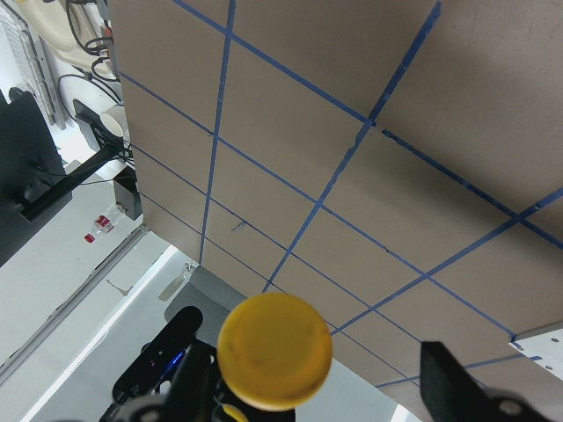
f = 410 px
### am i right that pixel (185, 231) is further from camera than pixel (478, 352)
(yes/no)
yes

### I want the depth gap: how far behind pixel (305, 318) is pixel (171, 70) in mm?
482 mm

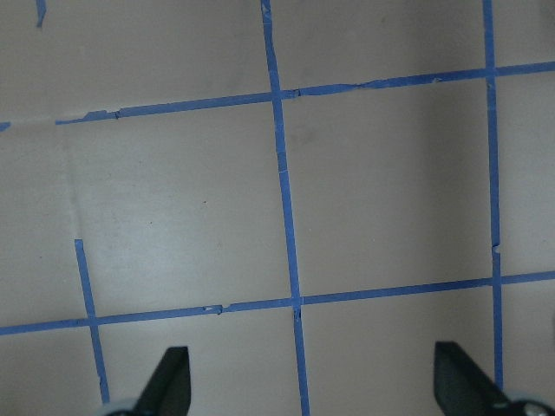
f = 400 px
### am i right that pixel (460, 353) is further from camera than pixel (500, 238)
(yes/no)
no

### I want the depth gap: how far behind pixel (142, 400) is pixel (228, 238) in mm?
364 mm

